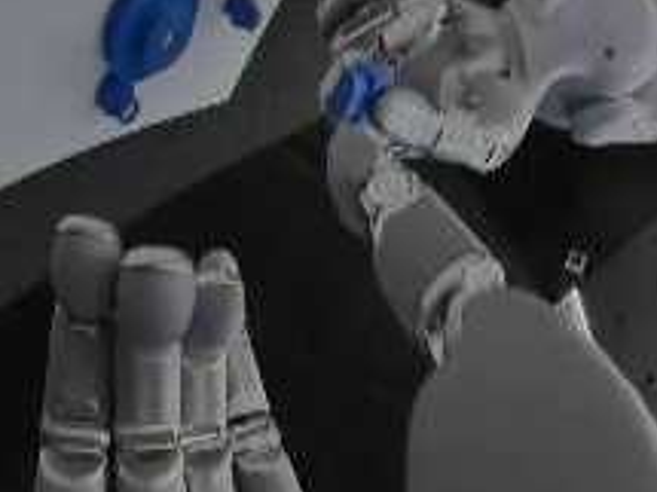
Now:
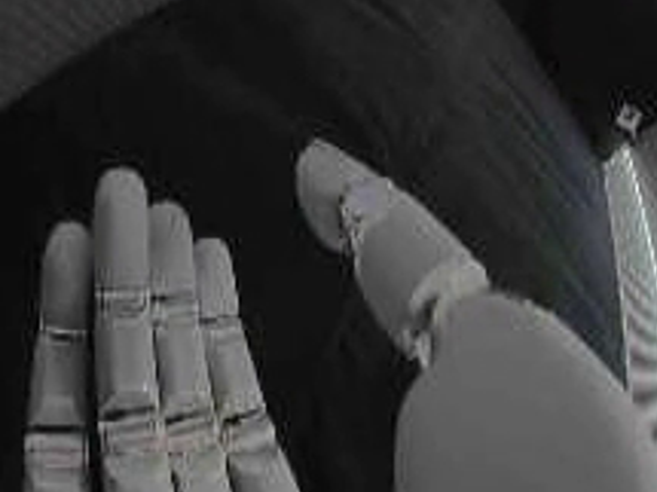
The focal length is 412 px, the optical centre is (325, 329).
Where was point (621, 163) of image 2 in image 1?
[571, 305]
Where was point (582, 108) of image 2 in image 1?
[531, 256]
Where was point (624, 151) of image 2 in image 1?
[573, 293]
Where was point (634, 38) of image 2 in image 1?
[578, 186]
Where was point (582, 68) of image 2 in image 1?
[530, 220]
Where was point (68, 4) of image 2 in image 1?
out of view
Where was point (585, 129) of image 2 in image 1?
[534, 278]
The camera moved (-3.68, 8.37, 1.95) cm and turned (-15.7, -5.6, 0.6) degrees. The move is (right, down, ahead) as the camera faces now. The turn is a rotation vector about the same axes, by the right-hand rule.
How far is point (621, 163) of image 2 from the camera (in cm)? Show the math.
Same point in image 1: (571, 305)
Lens distortion: too large to triangulate
Estimated depth ≈ 243.9 cm
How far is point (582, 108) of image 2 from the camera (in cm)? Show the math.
Same point in image 1: (531, 256)
Lens distortion: too large to triangulate
Estimated depth ≈ 244.8 cm
